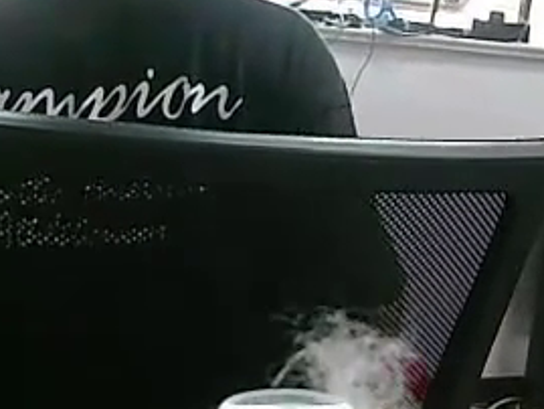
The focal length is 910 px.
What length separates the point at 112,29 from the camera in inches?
30.46

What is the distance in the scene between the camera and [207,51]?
782 millimetres

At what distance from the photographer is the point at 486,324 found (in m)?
0.567

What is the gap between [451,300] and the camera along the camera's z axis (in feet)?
1.797

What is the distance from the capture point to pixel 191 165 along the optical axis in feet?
1.592

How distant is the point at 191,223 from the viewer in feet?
1.654

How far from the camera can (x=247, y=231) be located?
50.8 cm

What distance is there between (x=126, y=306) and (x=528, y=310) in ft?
6.194

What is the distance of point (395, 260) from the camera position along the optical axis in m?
0.527

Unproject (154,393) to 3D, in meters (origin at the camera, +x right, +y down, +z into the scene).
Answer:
(-0.071, 0.114, 0.550)

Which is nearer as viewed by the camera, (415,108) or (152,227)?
(152,227)

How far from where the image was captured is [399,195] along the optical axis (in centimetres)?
51.3

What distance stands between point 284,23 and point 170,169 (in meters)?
0.366

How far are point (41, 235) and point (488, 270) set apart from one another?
0.260m

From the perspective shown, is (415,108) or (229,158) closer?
(229,158)

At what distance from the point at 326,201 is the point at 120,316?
138 millimetres

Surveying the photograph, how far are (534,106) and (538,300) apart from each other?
1.637ft

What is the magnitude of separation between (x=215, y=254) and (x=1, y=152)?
12.5cm

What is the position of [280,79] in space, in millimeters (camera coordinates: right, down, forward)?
(7, -107, 792)

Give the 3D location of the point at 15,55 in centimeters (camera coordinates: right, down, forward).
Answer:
(-21.0, -12.1, 76.8)
